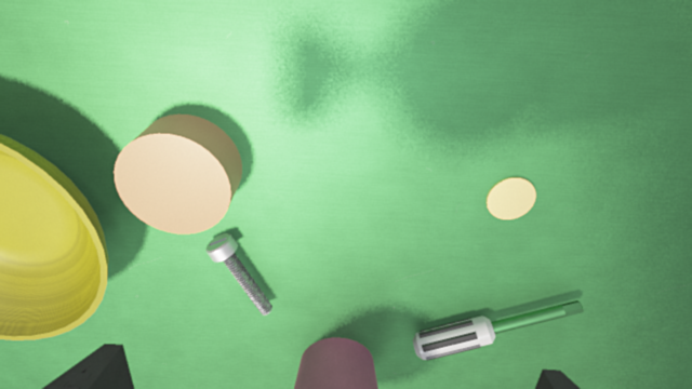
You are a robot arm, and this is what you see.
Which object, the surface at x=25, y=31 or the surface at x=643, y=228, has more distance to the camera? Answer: The surface at x=643, y=228, by depth.
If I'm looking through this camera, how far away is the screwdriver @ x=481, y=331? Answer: 0.250 metres from the camera.
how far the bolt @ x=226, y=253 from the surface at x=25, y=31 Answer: Close to 0.130 metres.
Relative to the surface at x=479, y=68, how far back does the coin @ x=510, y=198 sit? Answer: The coin @ x=510, y=198 is 0.030 metres farther back.
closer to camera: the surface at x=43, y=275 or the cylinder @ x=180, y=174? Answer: The cylinder @ x=180, y=174 is in front.
